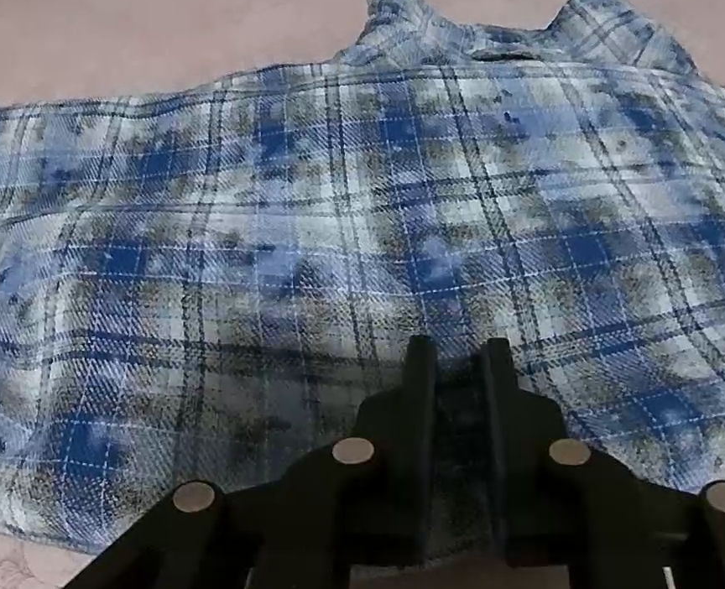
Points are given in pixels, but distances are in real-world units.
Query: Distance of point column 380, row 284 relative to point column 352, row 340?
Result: Roughly 0.7 in
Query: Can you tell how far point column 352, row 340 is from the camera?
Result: Roughly 5.1 in
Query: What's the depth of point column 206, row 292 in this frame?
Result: Roughly 5.1 in
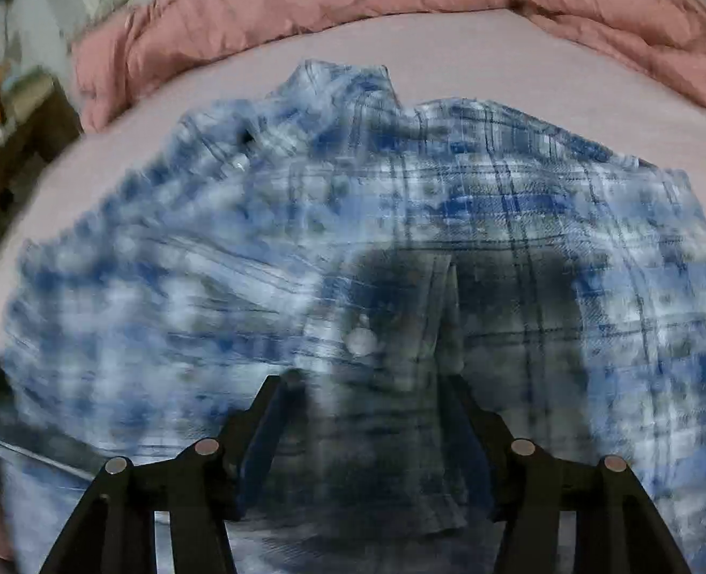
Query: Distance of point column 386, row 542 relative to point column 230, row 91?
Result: Roughly 17.7 in
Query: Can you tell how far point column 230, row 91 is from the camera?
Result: Roughly 13.4 in
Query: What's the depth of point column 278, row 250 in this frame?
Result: Roughly 6.3 in
